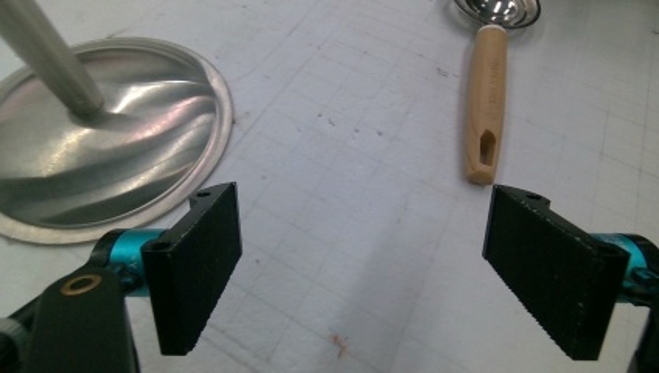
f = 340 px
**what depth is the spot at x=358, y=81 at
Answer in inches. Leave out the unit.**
8.9

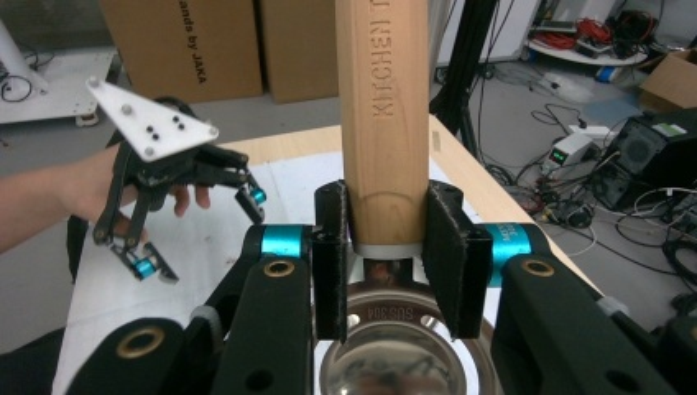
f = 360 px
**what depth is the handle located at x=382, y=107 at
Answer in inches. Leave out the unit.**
3.5

